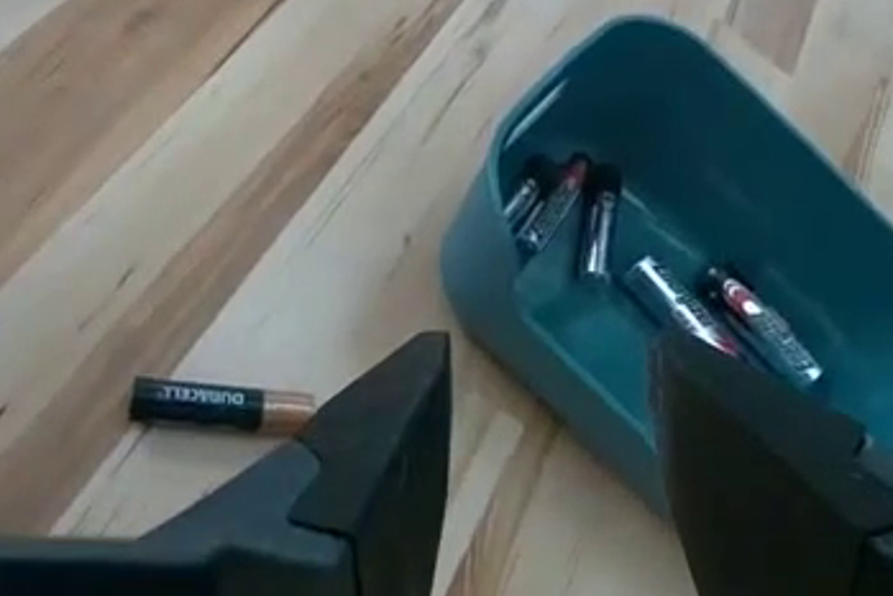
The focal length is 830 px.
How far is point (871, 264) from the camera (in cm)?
26.0
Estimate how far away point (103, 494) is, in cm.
18.9
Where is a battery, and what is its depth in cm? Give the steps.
Position in the image: (763, 323)
Edge pixels: (706, 273), (815, 381)
Size in pixels = √((815 - 706)² + (381 - 273)²) = 153 px
Actual size ≈ 5.1 cm
Distance = focal length · actual size / size in pixels = 830 · 5.1 / 153 = 27.7 cm
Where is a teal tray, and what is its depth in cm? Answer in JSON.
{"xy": [740, 198], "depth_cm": 27.0}
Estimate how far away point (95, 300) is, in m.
0.205
